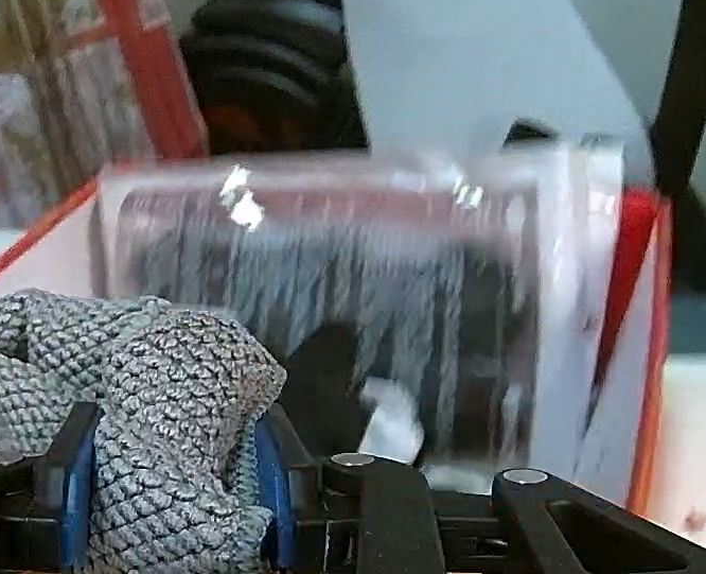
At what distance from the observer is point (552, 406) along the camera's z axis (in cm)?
34.8

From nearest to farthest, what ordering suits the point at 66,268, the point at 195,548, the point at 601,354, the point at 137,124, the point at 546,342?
the point at 195,548, the point at 546,342, the point at 601,354, the point at 66,268, the point at 137,124

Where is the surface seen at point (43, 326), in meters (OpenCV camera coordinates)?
(-0.064, 0.009, 0.158)

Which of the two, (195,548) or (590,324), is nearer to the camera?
(195,548)

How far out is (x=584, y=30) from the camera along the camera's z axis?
977mm

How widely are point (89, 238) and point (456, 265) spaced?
0.209m

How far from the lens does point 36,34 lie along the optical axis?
28.66 inches

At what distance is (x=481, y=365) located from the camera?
0.354 m

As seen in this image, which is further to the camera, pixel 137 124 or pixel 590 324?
pixel 137 124

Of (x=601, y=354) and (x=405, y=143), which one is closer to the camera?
(x=601, y=354)

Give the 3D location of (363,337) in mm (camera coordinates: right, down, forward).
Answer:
(5, 24, 372)

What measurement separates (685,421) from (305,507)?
362 millimetres

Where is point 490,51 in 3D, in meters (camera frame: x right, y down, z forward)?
(0.176, -0.281, 0.935)

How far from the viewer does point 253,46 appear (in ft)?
3.284

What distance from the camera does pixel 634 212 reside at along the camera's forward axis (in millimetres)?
347

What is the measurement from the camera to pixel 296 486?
3.99 inches

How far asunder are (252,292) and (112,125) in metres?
0.530

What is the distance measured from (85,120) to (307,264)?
0.523m

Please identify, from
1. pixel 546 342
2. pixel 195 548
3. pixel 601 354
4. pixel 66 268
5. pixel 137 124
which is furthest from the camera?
pixel 137 124

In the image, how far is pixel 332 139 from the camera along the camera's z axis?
1032mm

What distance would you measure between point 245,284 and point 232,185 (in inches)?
2.03

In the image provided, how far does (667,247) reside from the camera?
1.039 feet

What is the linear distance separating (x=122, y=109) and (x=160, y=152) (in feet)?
0.273
